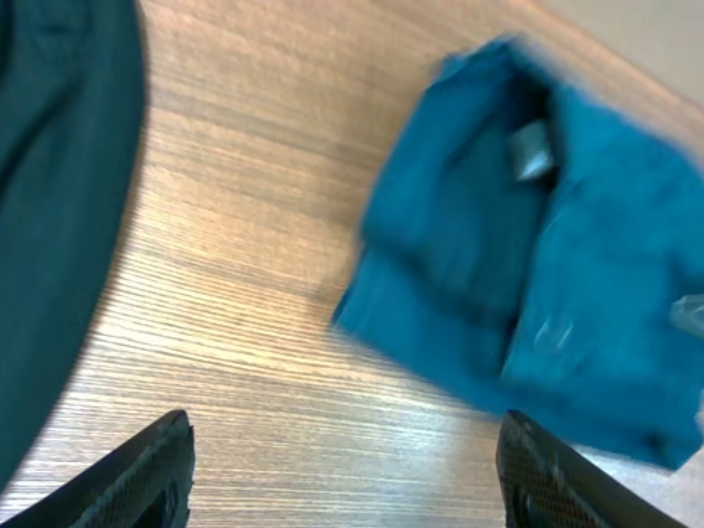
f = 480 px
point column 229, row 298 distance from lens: 11 inches.
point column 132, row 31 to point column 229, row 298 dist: 6 inches.
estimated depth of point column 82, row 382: 9 inches.
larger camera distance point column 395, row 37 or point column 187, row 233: Point column 395, row 37.
